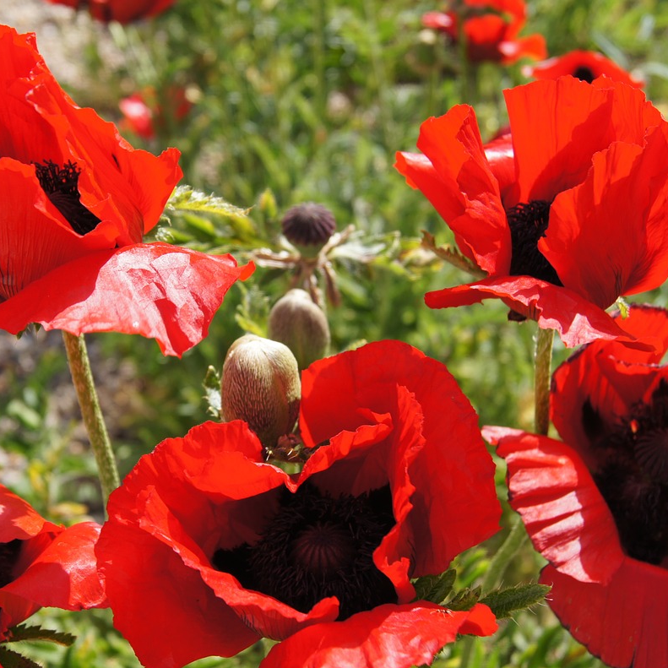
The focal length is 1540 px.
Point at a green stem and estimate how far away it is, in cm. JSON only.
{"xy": [92, 412], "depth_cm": 50.4}
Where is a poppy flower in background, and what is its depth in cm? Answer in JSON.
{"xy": [560, 203], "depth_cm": 46.4}
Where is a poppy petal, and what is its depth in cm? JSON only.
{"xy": [126, 295], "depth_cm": 43.2}
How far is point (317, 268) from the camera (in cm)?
61.7
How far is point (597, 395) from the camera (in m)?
0.54
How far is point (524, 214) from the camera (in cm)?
51.3
